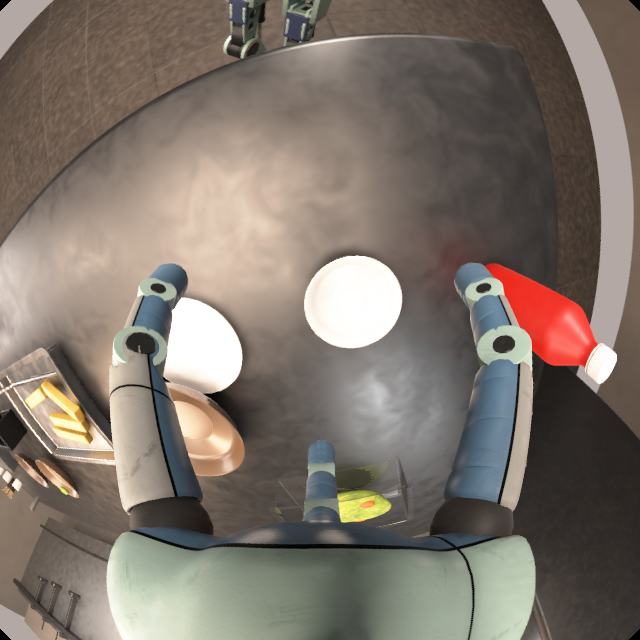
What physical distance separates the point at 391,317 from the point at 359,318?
0.154ft

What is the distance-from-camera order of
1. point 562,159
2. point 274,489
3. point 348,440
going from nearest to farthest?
point 348,440 → point 274,489 → point 562,159

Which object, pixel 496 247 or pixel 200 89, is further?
pixel 496 247

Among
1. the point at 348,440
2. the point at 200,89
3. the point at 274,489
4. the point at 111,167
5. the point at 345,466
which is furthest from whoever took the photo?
the point at 274,489

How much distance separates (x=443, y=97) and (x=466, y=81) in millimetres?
60

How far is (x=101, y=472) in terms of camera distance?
0.61m

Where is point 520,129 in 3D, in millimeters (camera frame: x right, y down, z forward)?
(322, -306, 265)

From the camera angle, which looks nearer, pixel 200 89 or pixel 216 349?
pixel 200 89

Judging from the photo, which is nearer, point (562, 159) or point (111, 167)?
point (111, 167)

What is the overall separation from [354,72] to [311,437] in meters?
0.62

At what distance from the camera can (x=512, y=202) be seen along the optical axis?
32.0 centimetres

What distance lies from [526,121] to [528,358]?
0.48 metres

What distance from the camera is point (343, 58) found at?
233 mm

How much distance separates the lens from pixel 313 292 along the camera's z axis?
35.3cm

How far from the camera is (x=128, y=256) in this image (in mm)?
334

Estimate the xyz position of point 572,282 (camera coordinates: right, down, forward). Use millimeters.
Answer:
(1835, -273, 1320)

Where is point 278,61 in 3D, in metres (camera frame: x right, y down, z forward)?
(-0.055, -0.340, 0.233)

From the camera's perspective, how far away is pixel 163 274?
9.9 cm

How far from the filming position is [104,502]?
73.9cm

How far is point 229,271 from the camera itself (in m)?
0.36

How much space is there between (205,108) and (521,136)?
0.48 meters

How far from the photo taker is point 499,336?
6.8 cm

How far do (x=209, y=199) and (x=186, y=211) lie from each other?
0.124ft
